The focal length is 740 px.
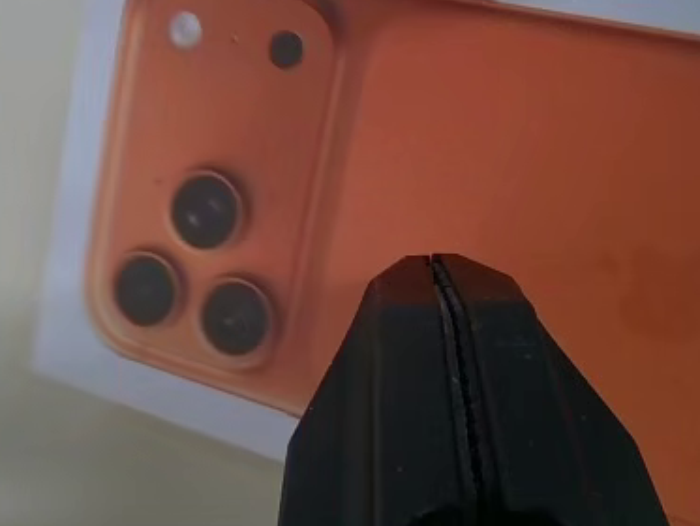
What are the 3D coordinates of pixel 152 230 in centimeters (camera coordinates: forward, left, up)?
(13.4, 3.5, 0.6)

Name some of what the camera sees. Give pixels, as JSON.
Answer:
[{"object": "lid", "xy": [552, 265]}]

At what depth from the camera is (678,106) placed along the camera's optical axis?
107 mm

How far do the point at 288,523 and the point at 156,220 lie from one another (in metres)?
0.082

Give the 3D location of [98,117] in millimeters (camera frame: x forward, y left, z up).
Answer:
(135, 46, 27)

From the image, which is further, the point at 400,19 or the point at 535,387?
the point at 400,19

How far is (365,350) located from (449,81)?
0.191 ft

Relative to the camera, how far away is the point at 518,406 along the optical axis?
65mm

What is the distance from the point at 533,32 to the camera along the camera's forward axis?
0.366 ft

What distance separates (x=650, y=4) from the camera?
107 mm

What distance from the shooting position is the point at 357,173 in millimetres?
122

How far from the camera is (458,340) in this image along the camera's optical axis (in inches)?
2.84

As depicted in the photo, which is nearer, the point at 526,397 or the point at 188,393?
the point at 526,397

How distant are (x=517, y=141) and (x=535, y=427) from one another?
0.060m

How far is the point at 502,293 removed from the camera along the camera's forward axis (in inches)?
3.12

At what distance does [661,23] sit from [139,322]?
0.102 metres

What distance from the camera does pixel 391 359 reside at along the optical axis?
7.0cm
